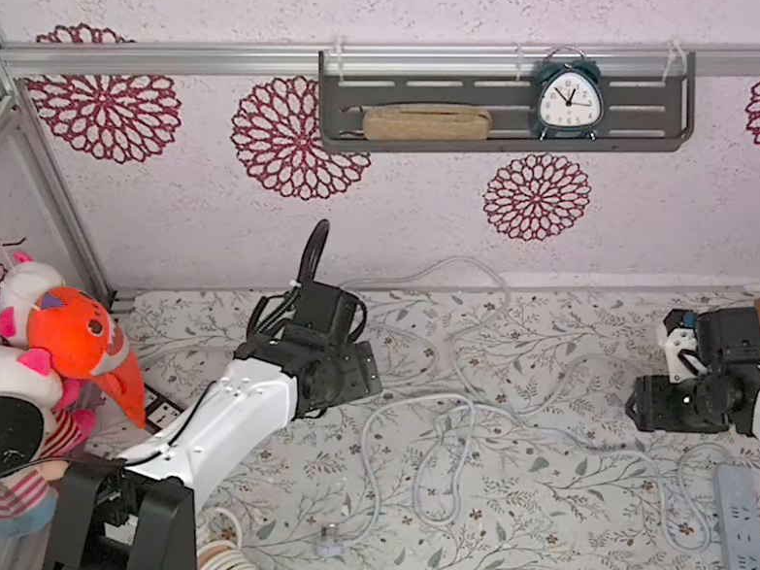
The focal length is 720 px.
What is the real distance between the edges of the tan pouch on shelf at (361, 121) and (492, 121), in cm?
16.4
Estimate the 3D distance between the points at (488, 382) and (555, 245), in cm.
28.1
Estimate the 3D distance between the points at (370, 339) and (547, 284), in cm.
34.0
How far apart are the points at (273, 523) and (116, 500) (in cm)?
44.8
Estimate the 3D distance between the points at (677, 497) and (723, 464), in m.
0.09
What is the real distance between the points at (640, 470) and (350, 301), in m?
0.51
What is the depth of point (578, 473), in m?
1.02
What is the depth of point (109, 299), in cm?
126.1
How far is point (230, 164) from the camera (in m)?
1.09
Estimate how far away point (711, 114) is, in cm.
103.5
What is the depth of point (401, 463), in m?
1.03
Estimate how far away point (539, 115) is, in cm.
91.1
